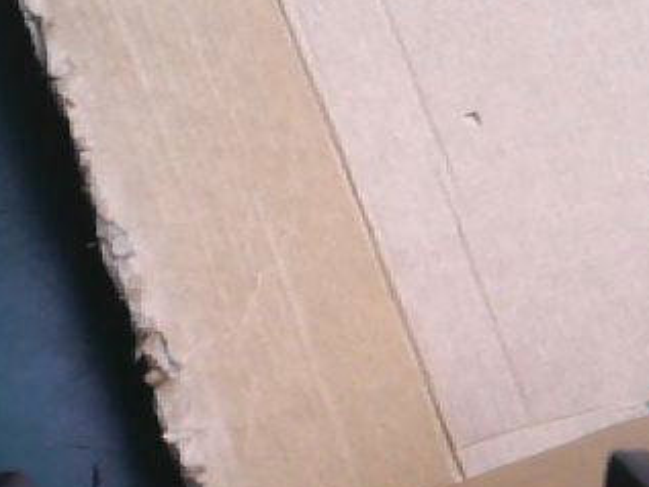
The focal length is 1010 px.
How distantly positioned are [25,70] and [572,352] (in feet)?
0.526

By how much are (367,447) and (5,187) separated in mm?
109

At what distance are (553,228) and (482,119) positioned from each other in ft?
0.118

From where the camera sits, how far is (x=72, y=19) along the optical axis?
199 millimetres

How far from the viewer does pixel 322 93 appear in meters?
0.274

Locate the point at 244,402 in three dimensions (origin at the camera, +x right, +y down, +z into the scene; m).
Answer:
(-0.015, 0.030, 0.193)

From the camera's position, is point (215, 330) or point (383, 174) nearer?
point (215, 330)

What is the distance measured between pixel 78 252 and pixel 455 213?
0.100m

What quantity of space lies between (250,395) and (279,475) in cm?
1.6

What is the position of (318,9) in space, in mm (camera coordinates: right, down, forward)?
(-2, -65, 281)

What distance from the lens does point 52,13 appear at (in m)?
0.195

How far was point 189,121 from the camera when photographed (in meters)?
0.214

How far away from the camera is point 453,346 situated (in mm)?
264

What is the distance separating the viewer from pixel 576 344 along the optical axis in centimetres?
27.3

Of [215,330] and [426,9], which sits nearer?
[215,330]

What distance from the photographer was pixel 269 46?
0.259 m

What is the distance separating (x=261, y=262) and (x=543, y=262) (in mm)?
96

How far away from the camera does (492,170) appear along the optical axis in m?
0.280

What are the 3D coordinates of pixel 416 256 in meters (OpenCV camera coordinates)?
(0.024, 0.004, 0.268)

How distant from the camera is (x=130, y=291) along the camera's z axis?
18.4 centimetres
